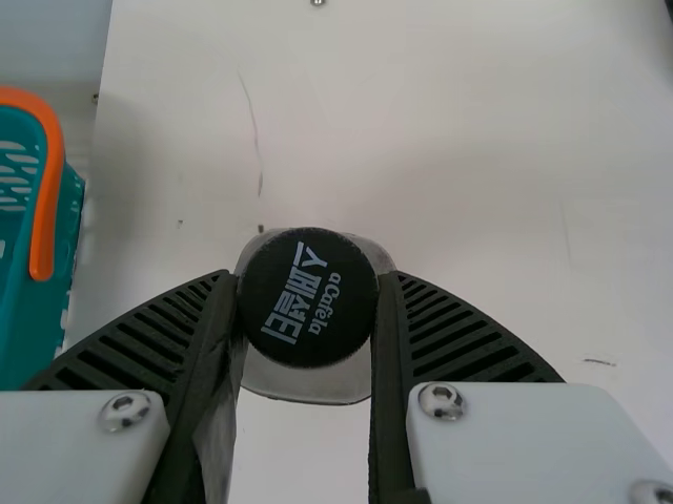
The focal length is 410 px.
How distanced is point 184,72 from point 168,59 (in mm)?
18

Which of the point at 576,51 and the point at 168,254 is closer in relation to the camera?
the point at 168,254

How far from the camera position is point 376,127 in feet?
1.048

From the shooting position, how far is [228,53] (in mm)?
326

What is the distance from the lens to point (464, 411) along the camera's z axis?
0.065 metres

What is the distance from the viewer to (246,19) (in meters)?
0.335

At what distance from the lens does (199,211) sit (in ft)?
0.968

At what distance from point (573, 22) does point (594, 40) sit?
0.94 inches

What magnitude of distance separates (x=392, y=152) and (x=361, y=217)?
59mm

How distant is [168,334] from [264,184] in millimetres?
219

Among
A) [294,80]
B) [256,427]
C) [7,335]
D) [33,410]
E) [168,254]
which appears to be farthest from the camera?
[294,80]

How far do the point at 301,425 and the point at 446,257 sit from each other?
6.01 inches

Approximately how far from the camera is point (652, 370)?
0.942 feet

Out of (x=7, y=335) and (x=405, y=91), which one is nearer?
(x=7, y=335)

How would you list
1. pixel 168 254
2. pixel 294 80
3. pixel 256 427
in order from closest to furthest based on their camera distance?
1. pixel 256 427
2. pixel 168 254
3. pixel 294 80

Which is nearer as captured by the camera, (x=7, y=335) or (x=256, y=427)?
(x=7, y=335)

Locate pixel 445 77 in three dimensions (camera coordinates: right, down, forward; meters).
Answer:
(0.089, -0.138, 0.334)

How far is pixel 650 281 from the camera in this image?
0.993ft

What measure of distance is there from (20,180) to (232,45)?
0.219 metres

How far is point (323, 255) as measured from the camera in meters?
0.110

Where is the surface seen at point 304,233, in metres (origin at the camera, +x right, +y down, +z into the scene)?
(-0.009, -0.003, 0.111)

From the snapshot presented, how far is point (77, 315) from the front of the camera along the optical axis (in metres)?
0.273

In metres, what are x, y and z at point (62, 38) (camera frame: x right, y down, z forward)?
(-0.268, -0.203, 0.398)
